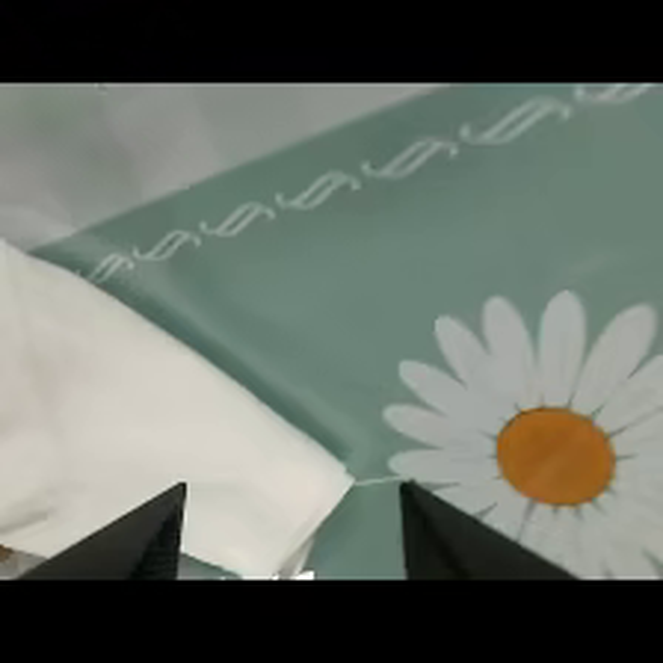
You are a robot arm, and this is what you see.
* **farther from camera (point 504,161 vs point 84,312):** point 84,312
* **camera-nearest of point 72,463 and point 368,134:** point 368,134
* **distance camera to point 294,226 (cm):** 25
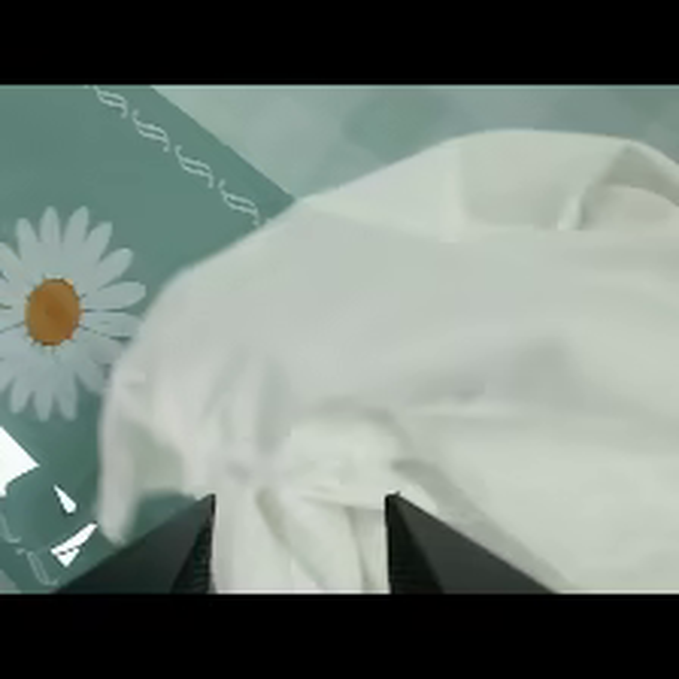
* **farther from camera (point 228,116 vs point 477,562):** point 228,116
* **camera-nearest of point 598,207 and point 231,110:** point 598,207
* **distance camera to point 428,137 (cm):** 34
